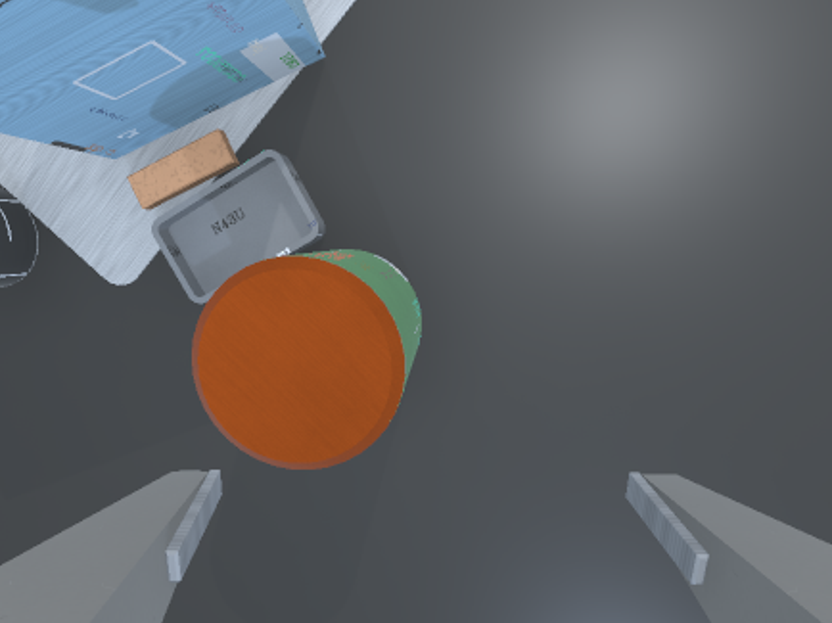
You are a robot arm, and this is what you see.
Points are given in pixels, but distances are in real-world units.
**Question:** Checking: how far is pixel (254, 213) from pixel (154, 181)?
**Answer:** 5 centimeters.

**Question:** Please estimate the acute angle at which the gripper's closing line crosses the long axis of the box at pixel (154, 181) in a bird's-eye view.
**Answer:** 25°.

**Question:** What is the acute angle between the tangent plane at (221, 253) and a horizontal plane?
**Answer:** 0°.

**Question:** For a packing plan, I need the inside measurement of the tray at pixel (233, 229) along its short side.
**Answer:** 4 centimeters.

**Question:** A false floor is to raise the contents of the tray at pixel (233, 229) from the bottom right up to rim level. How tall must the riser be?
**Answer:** 1 centimeter.

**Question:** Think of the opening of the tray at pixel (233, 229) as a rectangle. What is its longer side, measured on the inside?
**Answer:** 7 centimeters.

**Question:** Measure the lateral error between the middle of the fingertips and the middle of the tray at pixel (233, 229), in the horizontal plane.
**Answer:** 11 centimeters.

